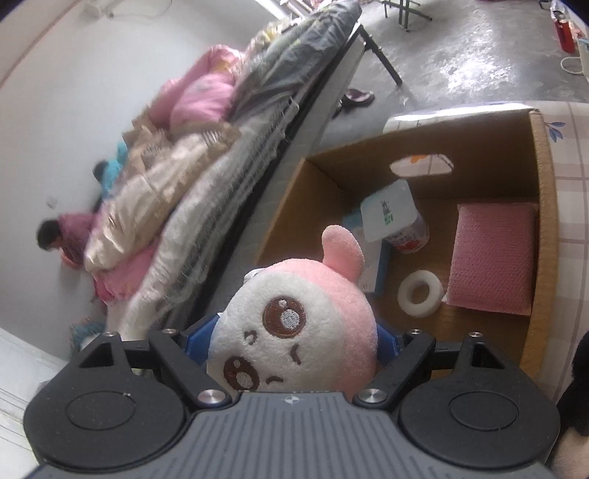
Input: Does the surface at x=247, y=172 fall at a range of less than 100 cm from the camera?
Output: Yes.
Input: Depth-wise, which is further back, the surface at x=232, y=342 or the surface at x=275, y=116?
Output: The surface at x=275, y=116.
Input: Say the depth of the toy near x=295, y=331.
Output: 9.9 cm.
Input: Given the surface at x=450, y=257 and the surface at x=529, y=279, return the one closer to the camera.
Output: The surface at x=529, y=279.
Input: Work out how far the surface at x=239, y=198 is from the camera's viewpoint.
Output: 60.4 cm.
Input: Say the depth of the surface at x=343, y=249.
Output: 12.8 cm.
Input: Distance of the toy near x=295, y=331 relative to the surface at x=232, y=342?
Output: 2.6 cm.
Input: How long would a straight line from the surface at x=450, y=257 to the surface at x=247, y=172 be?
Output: 48.0 cm.
